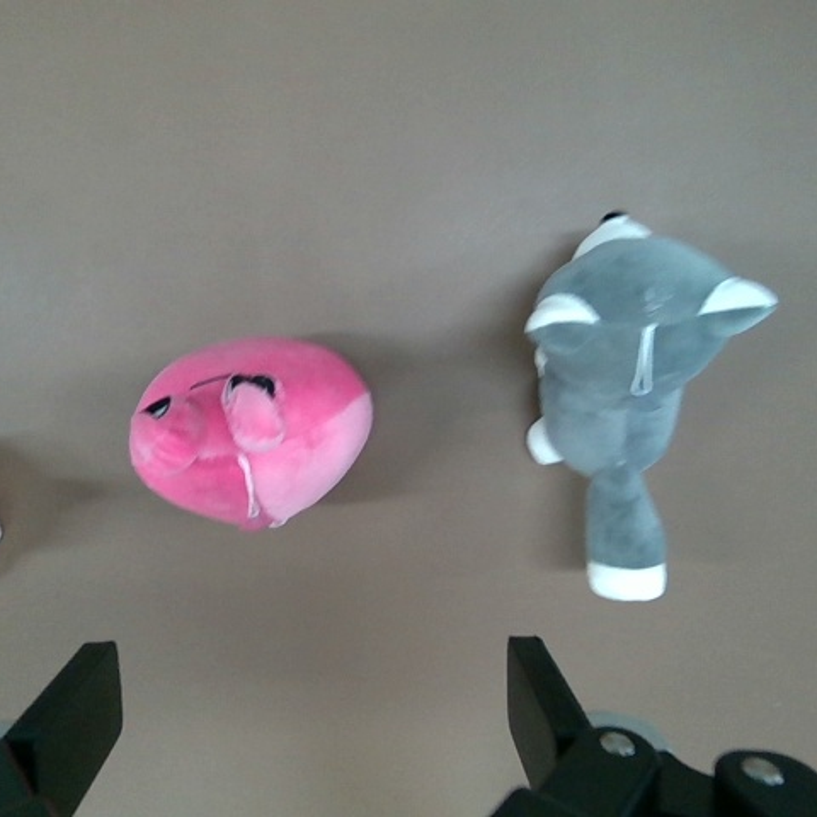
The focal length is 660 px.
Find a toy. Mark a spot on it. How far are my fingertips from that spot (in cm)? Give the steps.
Where the fingertips would meet: pixel (314, 651), depth ~ 16.4 cm
Toy: pixel (249, 426), depth ~ 40.8 cm
Ahead = object depth - fingertip depth = 40.8 - 16.4 = 24.4 cm
Right of the fingertips ~ -5.6 cm
Down from the fingertips ~ -5.0 cm
Straight-line distance = sqrt(ahead**2 + right**2 + down**2) = sqrt(24.4**2 + (-5.6)**2 + (-5.0)**2) = 25.5 cm
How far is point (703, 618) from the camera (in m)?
0.58
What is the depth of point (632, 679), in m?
0.60
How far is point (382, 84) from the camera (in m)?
0.53
